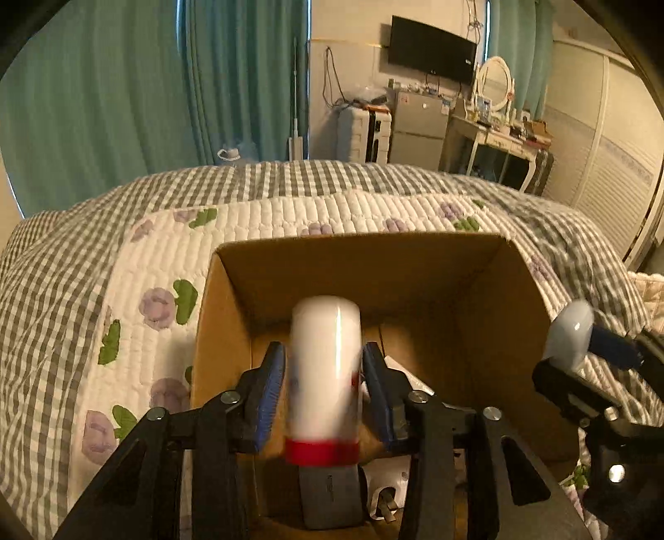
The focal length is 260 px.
distance camera to the point at x=447, y=331 - 23.3 centimeters
distance camera to the point at x=236, y=305 - 17.8 centimeters
distance camera to the point at x=326, y=397 - 8.5 centimeters
distance camera to the point at x=193, y=320 - 22.3 centimeters
distance camera to the point at x=197, y=131 - 155.1 centimeters
distance camera to the point at x=166, y=430 - 5.9 centimeters
distance camera to the point at x=331, y=130 - 171.7 centimeters
